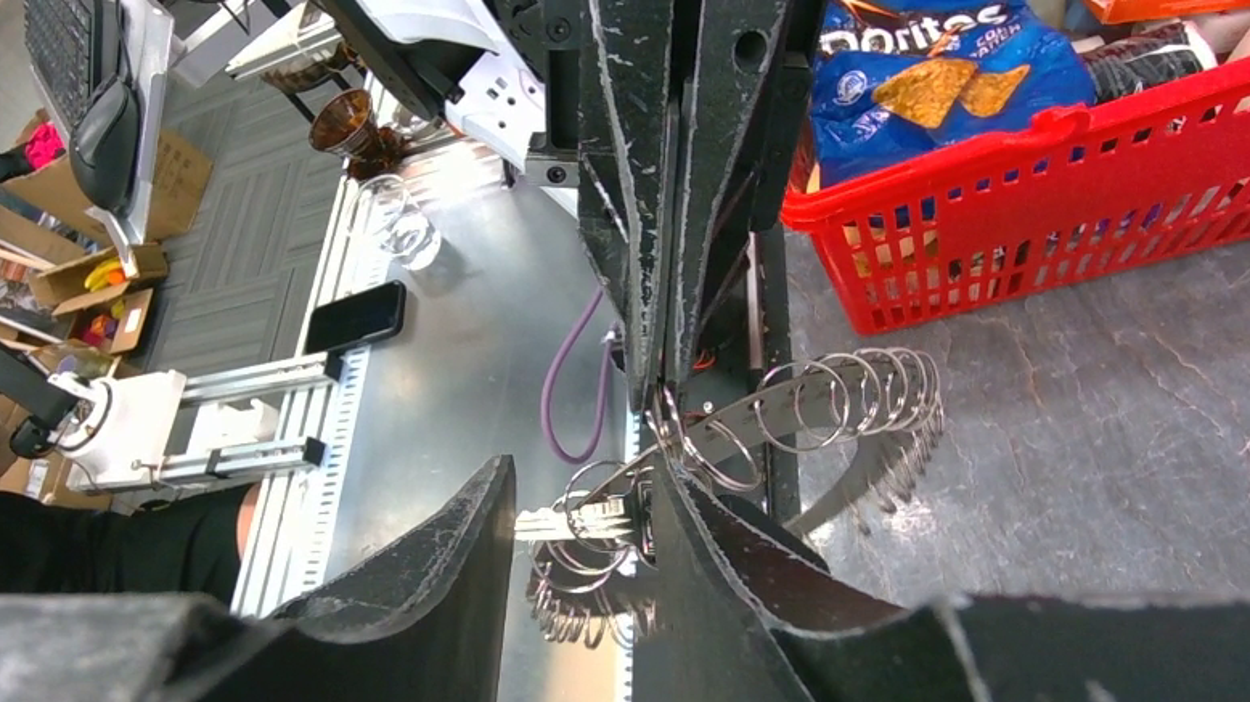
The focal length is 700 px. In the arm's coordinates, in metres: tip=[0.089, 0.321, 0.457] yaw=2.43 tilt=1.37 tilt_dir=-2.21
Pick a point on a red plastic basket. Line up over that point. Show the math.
Red plastic basket: at (1131, 183)
Where the gripper would land: (810, 659)
Error right in the picture ≈ 0.244 m
Error up in the picture ≈ 0.242 m
Picture right, in the arm's axes = (cos(yaw), sin(yaw)) = (cos(2.43), sin(2.43)) = (-0.757, 0.653)
Picture up, in the arm's axes = (-sin(yaw), cos(yaw)) = (-0.653, -0.757)
Move = error right × picture right + error up × picture up = 0.244 × (-0.757, 0.653) + 0.242 × (-0.653, -0.757) = (-0.343, -0.024) m
New position = tip + move = (0.089, 0.321) + (-0.343, -0.024) = (-0.254, 0.297) m
Length of the move = √((-0.343)² + (-0.024)²) = 0.344 m
Already lined up (within 0.02 m)? 0.344 ≥ 0.02, so no
